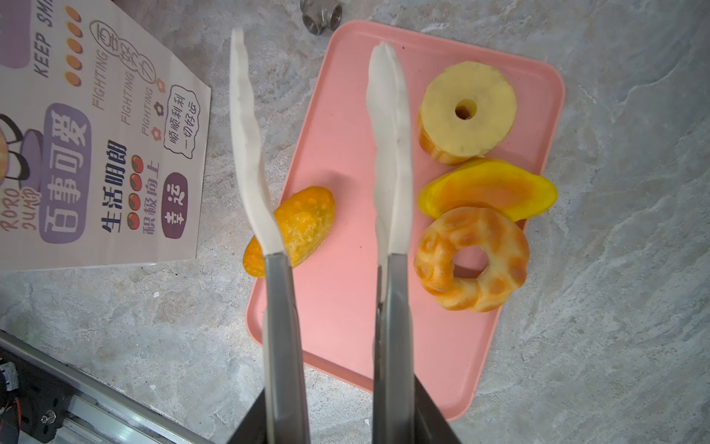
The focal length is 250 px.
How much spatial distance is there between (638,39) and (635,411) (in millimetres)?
369

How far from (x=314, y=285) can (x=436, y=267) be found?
13.9 cm

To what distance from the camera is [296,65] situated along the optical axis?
12.49 inches

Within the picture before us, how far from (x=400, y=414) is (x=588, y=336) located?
1.049 ft

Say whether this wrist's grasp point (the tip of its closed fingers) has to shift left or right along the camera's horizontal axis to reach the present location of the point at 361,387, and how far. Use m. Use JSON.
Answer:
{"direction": "right", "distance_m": 0.023}

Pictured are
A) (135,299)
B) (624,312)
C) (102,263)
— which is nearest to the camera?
(102,263)

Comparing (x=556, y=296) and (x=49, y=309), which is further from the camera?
(x=49, y=309)

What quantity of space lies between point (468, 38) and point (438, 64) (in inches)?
1.83

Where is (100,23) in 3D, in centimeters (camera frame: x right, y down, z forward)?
(-19.5, -16.5, 20.3)

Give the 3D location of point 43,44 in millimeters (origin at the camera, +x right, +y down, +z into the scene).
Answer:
(-201, -125, 170)

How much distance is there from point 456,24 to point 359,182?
0.209 m

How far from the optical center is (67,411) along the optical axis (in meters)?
0.331

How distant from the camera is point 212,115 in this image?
0.328 m

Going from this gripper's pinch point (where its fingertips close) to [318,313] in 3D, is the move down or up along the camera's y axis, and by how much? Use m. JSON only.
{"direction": "down", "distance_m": 0.031}

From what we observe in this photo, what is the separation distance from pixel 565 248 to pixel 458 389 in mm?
186

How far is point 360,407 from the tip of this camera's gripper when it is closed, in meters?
0.236

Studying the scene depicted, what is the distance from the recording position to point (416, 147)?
289mm

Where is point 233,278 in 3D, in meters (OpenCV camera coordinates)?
(-0.137, 0.045, 0.316)

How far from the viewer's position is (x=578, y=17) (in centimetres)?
28.0

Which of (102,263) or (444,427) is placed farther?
(102,263)

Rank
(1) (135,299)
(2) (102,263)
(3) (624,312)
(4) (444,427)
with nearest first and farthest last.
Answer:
(4) (444,427) → (2) (102,263) → (3) (624,312) → (1) (135,299)

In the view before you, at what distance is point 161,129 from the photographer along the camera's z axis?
262mm

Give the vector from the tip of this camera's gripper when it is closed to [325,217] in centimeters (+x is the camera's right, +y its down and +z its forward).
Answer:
(-1.6, -7.2, 16.5)

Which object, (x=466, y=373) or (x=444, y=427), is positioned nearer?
(x=444, y=427)

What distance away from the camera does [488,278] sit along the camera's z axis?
0.816ft

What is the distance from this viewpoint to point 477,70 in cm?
24.2

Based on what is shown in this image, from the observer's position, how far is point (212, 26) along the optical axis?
0.334 meters
